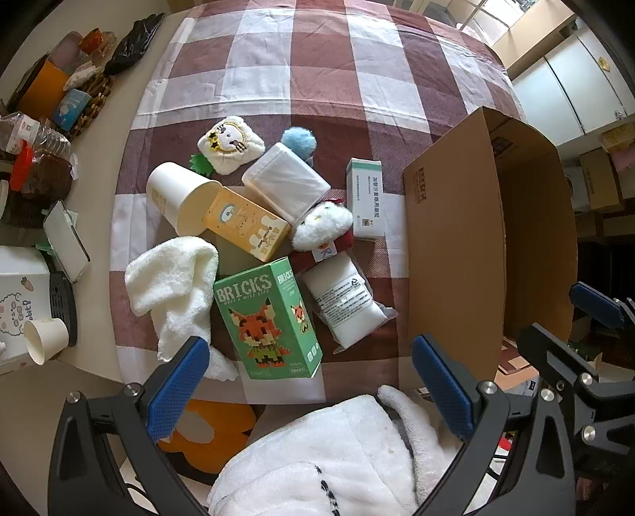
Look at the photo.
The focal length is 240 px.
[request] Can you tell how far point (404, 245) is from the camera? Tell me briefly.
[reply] Somewhere near 29.4 cm.
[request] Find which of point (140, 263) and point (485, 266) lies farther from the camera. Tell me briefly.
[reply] My answer is point (140, 263).
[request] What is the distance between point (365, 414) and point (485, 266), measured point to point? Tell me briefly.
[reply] Best guess: 18.6 cm.
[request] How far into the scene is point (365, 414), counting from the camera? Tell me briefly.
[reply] The camera is 22.0 cm from point (365, 414).
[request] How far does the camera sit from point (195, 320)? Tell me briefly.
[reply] Roughly 22.1 cm from the viewpoint.
